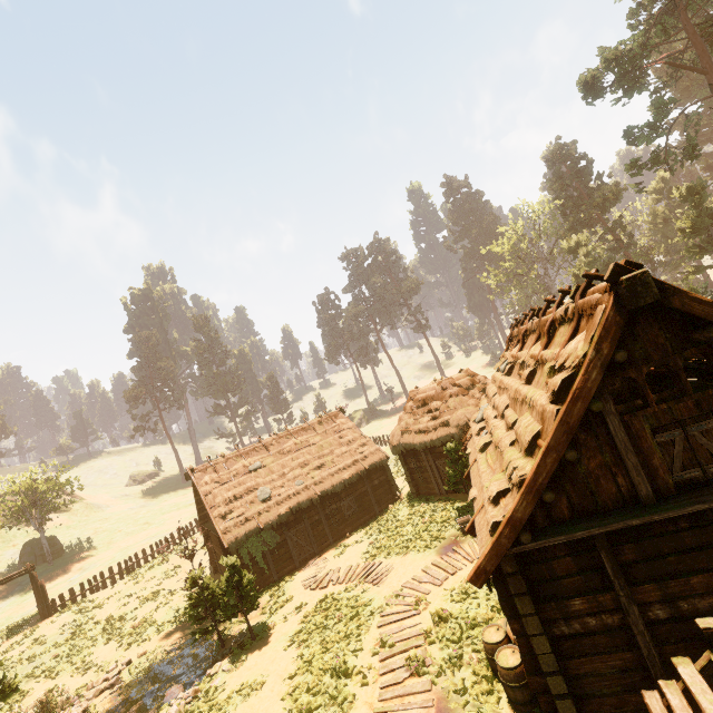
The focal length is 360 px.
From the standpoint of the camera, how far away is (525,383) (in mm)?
10398

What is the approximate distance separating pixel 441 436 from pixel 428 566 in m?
7.26

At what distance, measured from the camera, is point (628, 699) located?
6559 mm

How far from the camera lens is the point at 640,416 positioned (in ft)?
22.2

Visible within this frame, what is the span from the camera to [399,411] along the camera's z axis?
68750 mm

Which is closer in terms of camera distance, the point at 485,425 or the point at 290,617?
the point at 485,425

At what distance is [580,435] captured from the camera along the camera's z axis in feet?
23.1

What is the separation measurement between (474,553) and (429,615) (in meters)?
3.44

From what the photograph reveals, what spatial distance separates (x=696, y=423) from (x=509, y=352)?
888 centimetres

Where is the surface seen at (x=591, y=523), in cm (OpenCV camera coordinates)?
(445, 316, 676)

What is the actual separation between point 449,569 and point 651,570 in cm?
858

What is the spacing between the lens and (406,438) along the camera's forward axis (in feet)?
73.3

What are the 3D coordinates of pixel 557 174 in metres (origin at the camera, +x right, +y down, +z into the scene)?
(25.19, -22.82, 44.66)

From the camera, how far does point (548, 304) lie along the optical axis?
11227 mm

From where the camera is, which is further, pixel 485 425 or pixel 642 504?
pixel 485 425

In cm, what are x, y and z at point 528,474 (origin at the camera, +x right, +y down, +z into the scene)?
(334, 228, 692)

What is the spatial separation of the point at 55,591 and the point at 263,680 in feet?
96.3

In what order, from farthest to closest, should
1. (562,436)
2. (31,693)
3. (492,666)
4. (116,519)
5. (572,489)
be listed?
(116,519) > (31,693) > (492,666) > (572,489) > (562,436)

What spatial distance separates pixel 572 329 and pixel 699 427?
2.75 m

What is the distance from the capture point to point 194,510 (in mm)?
46688

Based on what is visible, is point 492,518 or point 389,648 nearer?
point 492,518

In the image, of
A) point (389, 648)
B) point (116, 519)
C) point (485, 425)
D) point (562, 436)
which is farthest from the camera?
point (116, 519)

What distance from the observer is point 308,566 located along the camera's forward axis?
2117cm
